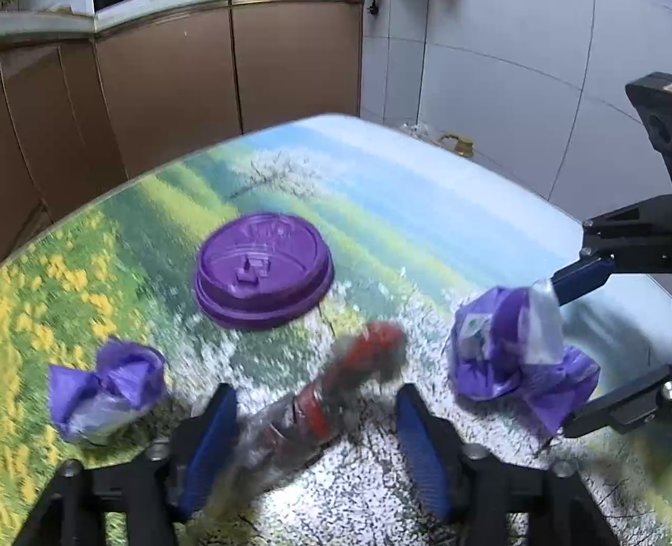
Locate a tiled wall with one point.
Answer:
(504, 48)

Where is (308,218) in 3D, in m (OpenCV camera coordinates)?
(-0.020, -0.041, 0.234)

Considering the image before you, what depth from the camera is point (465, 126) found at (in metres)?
0.845

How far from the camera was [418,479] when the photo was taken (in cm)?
8.0

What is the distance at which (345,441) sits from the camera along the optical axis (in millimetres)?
118

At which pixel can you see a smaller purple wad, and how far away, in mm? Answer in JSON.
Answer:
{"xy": [109, 391], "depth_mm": 95}

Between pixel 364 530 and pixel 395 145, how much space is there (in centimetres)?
37.0

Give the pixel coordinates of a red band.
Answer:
(322, 401)

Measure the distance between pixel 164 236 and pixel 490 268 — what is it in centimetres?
23.7

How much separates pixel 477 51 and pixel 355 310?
914 mm

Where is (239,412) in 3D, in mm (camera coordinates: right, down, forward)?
(-42, 60, 125)

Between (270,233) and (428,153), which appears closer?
(270,233)

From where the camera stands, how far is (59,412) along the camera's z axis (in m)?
0.087

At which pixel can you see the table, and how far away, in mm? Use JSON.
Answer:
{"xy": [426, 204], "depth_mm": 257}

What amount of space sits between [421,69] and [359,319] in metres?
1.088

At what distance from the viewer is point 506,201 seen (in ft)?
0.903

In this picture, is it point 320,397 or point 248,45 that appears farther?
point 248,45

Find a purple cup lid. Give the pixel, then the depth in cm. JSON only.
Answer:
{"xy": [265, 272], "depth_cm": 16.4}

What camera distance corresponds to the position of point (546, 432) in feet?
0.384

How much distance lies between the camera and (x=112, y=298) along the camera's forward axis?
0.560 ft

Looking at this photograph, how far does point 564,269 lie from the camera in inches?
5.65

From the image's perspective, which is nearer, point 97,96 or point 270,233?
point 270,233
